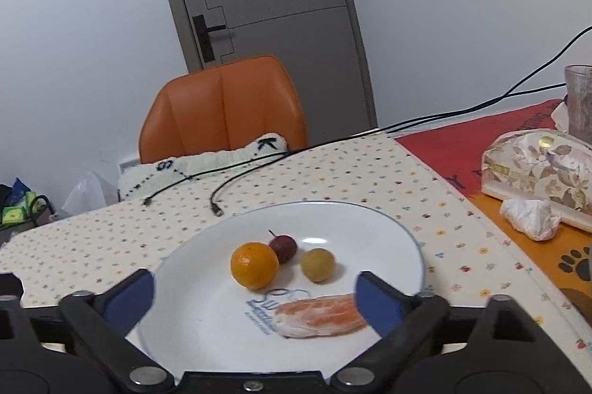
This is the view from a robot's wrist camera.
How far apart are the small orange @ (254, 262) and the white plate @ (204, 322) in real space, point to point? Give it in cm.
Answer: 6.1 cm.
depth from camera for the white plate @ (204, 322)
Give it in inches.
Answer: 10.0 in.
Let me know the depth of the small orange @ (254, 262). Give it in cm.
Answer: 26.2 cm.
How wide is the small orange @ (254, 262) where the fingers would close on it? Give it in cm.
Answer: 3.6 cm.
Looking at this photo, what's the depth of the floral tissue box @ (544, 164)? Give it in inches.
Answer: 9.3 in.
